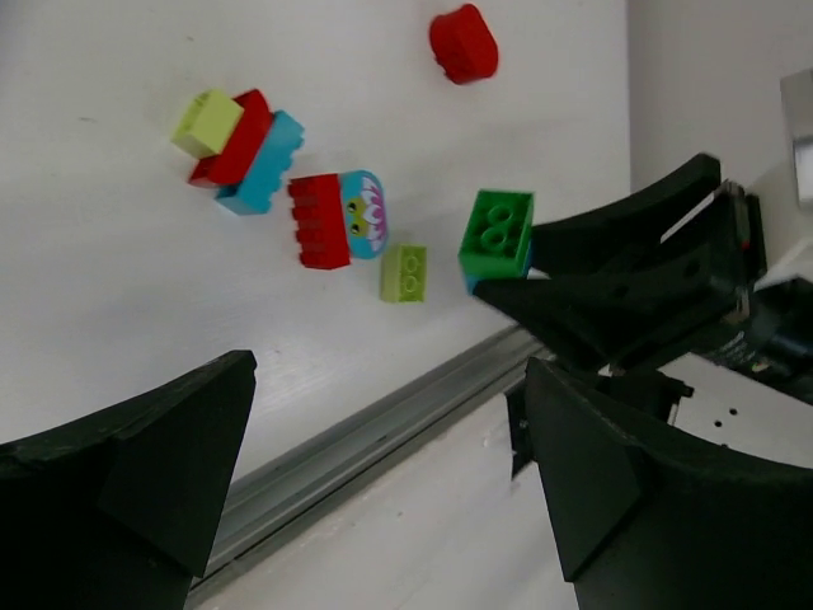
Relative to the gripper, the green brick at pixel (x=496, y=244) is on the right.
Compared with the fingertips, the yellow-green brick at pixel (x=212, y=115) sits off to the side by 10.3 centimetres left.
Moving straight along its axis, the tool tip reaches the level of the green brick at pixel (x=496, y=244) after 11.5 centimetres.
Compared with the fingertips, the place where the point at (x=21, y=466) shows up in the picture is lower.
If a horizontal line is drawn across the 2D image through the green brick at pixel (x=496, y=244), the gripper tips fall below it.
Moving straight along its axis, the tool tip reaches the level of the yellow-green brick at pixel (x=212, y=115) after 17.4 centimetres.
